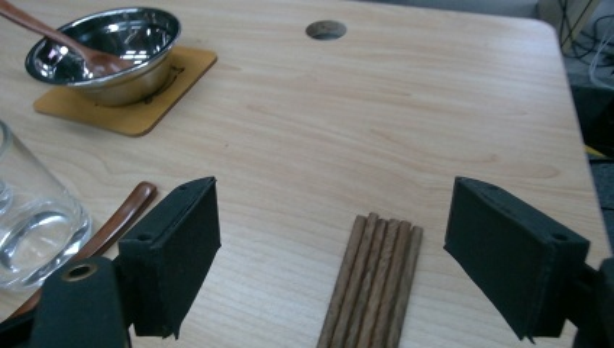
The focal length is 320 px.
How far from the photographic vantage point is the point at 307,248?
20.5 centimetres

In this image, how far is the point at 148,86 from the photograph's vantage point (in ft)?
0.952

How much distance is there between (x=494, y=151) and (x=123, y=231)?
28.3 centimetres

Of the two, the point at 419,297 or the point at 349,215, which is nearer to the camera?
the point at 419,297

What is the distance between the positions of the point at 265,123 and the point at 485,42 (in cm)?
26.2

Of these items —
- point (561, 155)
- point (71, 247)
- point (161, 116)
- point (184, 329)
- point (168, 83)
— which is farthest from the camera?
point (168, 83)

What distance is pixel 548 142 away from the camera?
0.250 metres

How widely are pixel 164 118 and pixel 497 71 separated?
0.327 metres

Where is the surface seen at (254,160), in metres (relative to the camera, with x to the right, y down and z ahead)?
(-0.042, -0.011, 0.254)

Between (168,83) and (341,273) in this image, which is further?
(168,83)

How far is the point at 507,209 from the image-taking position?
0.252ft

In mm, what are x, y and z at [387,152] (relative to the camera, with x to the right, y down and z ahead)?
(65, -17, 251)

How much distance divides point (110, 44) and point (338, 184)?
28.8 cm

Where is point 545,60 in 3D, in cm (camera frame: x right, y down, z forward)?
(24.4, -11.6, 31.8)

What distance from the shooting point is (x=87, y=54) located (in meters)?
0.298

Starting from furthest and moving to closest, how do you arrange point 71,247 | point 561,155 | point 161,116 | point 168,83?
point 168,83 → point 161,116 → point 561,155 → point 71,247

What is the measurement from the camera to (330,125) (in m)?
0.274

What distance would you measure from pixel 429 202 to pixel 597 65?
1.546 metres

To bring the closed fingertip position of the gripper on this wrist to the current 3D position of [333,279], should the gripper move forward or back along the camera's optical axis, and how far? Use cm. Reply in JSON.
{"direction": "forward", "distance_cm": 7.9}

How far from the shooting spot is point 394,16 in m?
0.391

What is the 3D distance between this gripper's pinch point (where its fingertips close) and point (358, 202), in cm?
11.7

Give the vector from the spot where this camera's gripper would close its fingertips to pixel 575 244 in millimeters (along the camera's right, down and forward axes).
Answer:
(46, 8, -49)

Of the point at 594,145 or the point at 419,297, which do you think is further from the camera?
the point at 594,145

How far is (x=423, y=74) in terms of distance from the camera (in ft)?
1.028

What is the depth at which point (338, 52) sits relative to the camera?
1.131ft

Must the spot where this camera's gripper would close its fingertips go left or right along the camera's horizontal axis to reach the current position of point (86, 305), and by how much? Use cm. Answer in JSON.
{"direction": "left", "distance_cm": 4.6}

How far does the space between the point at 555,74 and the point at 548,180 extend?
0.143 metres
